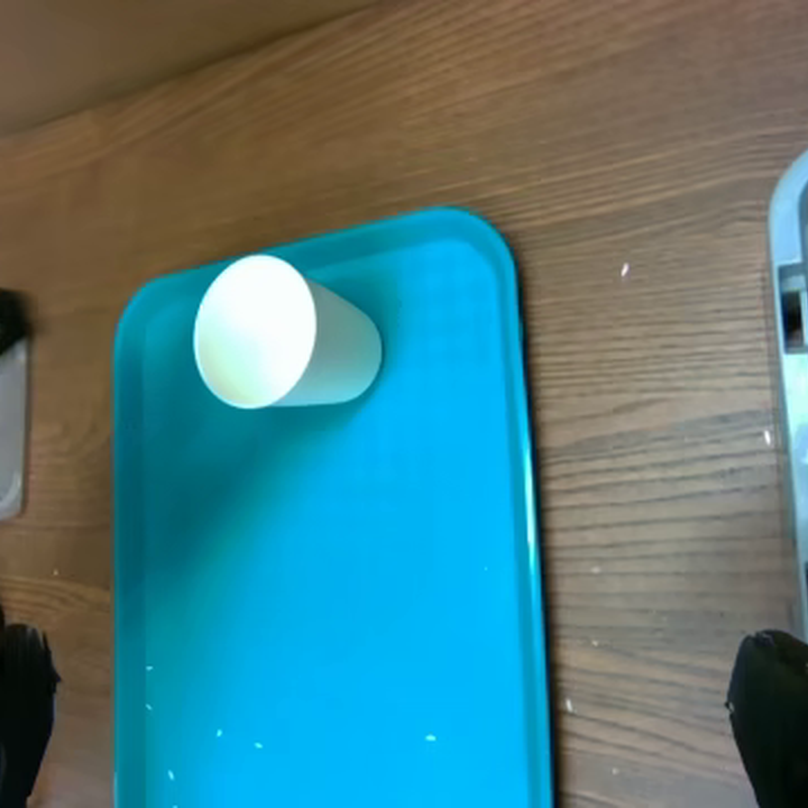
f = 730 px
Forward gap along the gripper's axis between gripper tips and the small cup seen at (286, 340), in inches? About 10.3 inches.
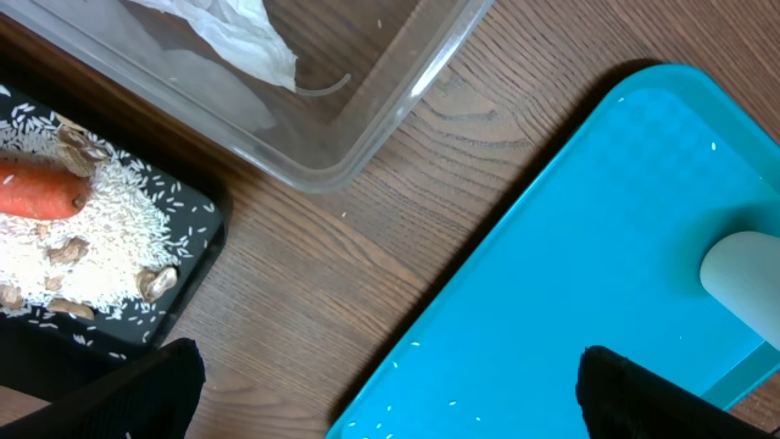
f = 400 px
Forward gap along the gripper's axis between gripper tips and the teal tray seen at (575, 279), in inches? About 7.2 inches.
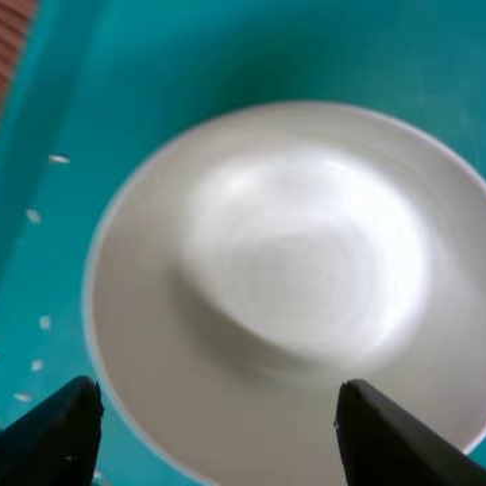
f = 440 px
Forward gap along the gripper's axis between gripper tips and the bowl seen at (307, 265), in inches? About 2.8 inches.
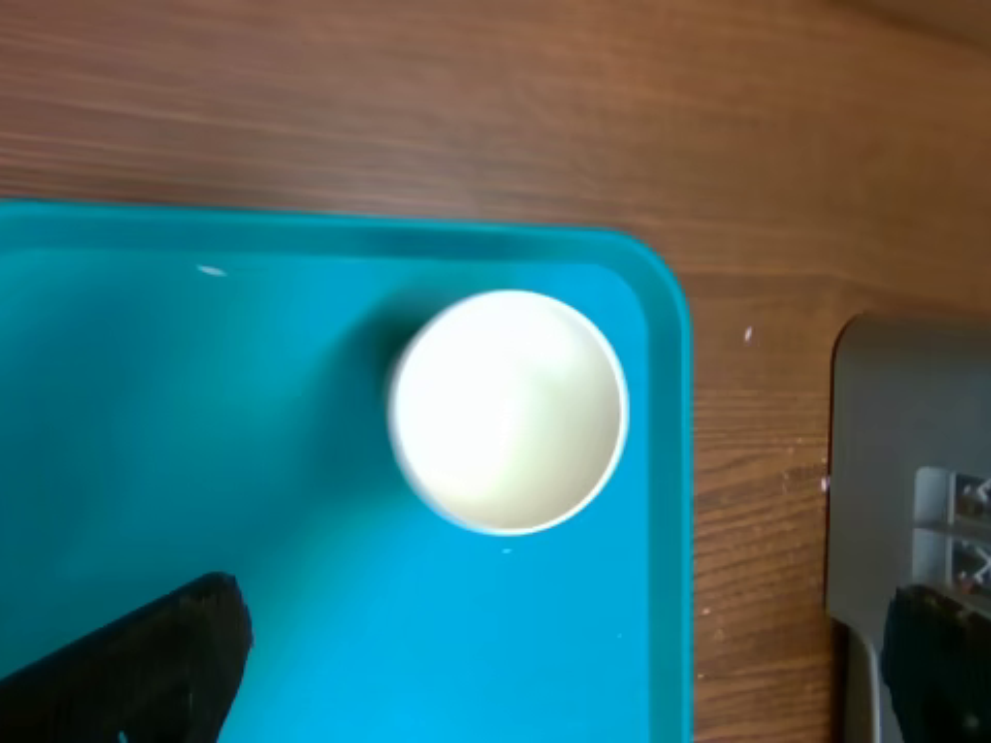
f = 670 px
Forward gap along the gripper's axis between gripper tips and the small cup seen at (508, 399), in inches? About 4.5 inches.
